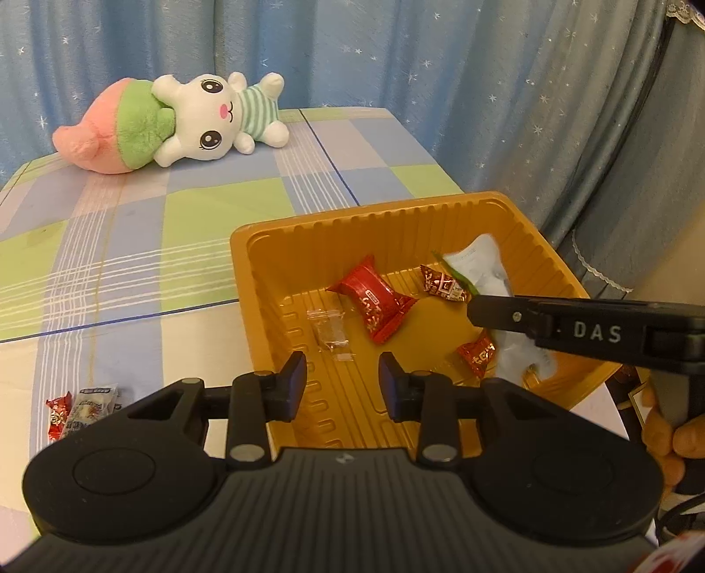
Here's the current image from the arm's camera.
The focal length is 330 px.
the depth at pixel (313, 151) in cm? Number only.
44.9
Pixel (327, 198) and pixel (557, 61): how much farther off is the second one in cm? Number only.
30.2
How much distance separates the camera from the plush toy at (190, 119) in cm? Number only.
35.4
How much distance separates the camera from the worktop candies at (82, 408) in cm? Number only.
17.1
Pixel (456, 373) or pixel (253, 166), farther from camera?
pixel (253, 166)
